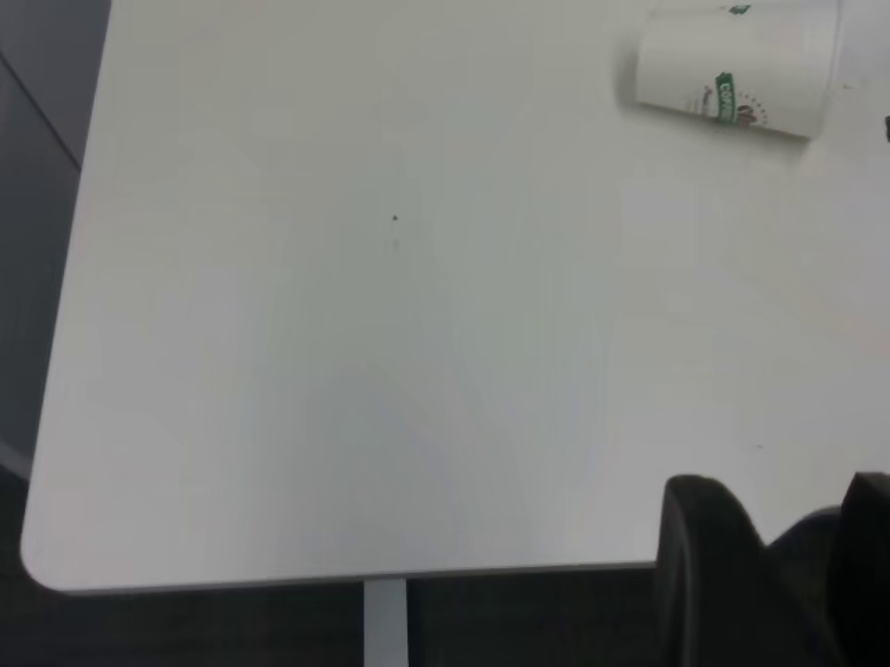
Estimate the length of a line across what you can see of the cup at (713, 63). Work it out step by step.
Physical size ≈ 11.8 cm
Endpoints: (637, 60), (835, 70)
Size in the image = sqrt((835 - 637)^2 + (70 - 60)^2) = 198 px
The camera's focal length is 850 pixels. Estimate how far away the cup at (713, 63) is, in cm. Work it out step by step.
Depth = focal length * physical size / size in the image = 850 * 11.8 / 198 = 50.7 cm
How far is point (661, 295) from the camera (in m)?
0.530
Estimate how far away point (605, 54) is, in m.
0.615
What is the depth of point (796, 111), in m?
0.537
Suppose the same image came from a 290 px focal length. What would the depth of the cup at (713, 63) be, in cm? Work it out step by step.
Depth = focal length * physical size / size in the image = 290 * 11.8 / 198 = 17.3 cm
